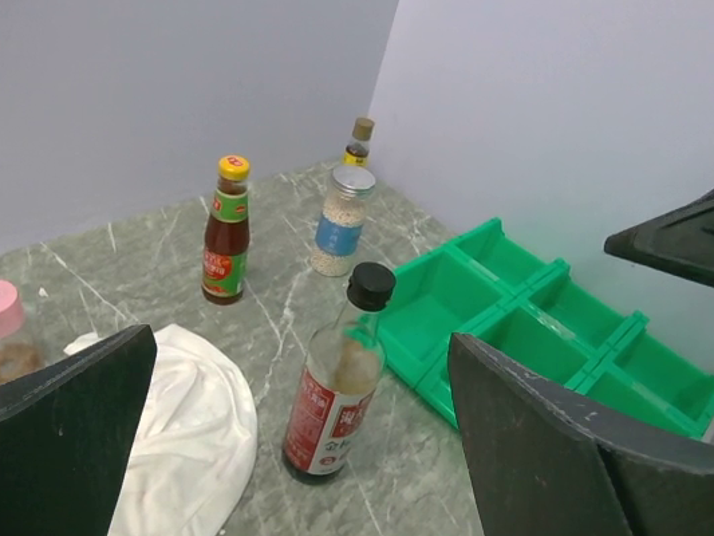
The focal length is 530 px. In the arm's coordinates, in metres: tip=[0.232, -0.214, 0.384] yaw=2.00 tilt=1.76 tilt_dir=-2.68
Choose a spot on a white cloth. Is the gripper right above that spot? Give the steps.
White cloth: pixel (190, 466)
Where the gripper would land: below the image
Gap right in the image ≈ -0.048 m
Gap up in the image ≈ 0.157 m
Image right, in the arm's axes = (cos(yaw), sin(yaw)) = (cos(2.00), sin(2.00)) = (-0.416, 0.909)
Image up, in the arm's axes = (-sin(yaw), cos(yaw)) = (-0.909, -0.416)
Move = gap right × image right + gap up × image up = -0.048 × (-0.416, 0.909) + 0.157 × (-0.909, -0.416) = (-0.123, -0.109) m
New position = tip + move = (0.232, -0.214) + (-0.123, -0.109) = (0.109, -0.323) m
Length of the move = √((-0.123)² + (-0.109)²) = 0.164 m
Lined up (within 0.02 m)? 0.164 ≥ 0.02, so no
